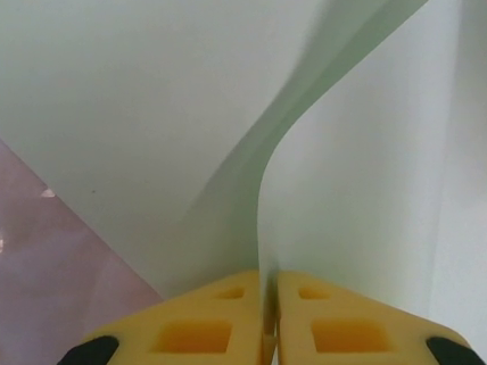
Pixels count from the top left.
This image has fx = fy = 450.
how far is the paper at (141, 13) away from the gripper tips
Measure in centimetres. I estimate 6.2 centimetres.
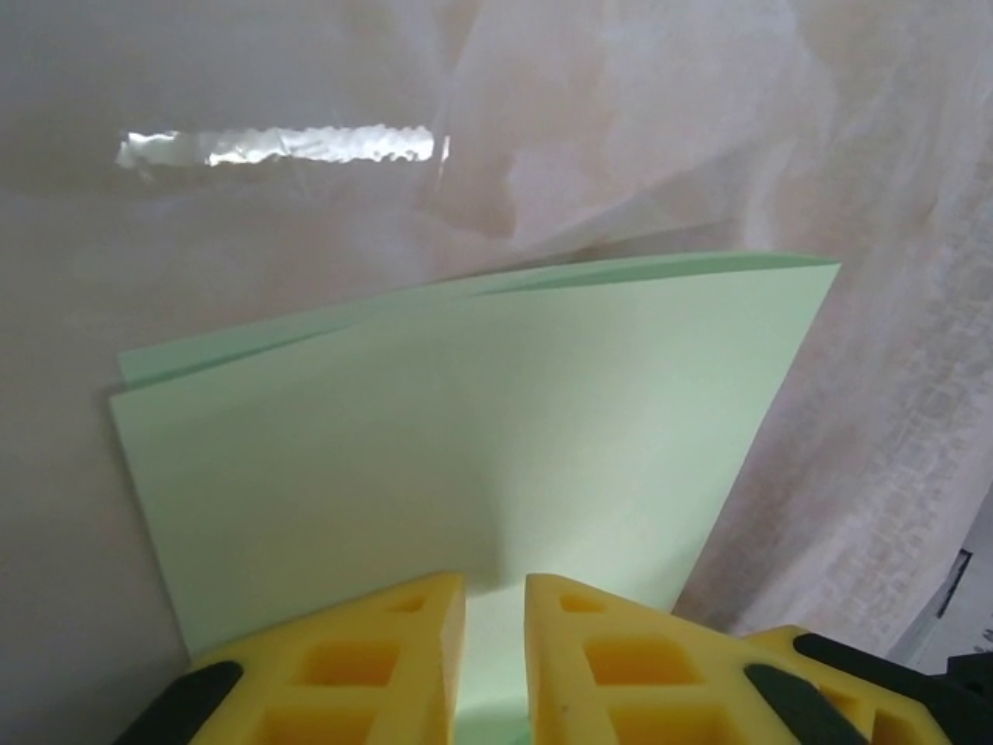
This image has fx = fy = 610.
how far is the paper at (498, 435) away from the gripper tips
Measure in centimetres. I estimate 2.7 centimetres.
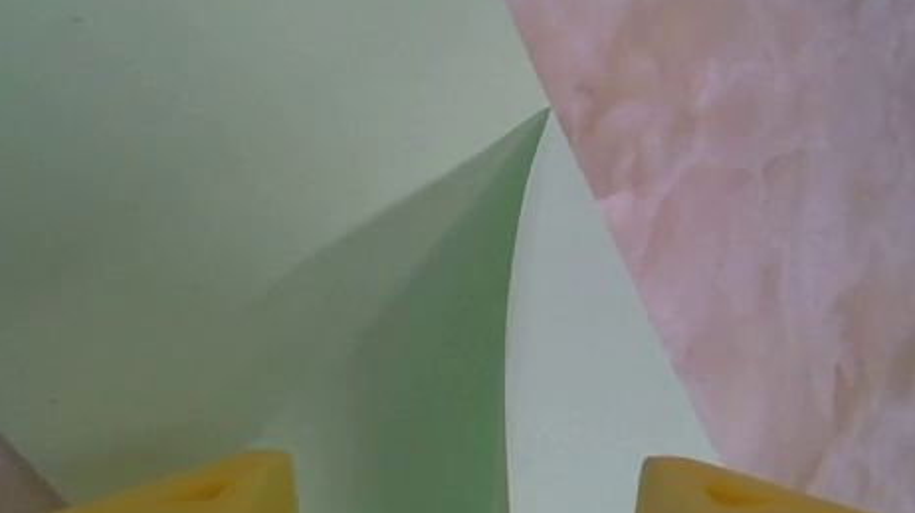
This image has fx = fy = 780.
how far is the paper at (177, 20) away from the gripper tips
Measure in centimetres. I estimate 6.9 centimetres.
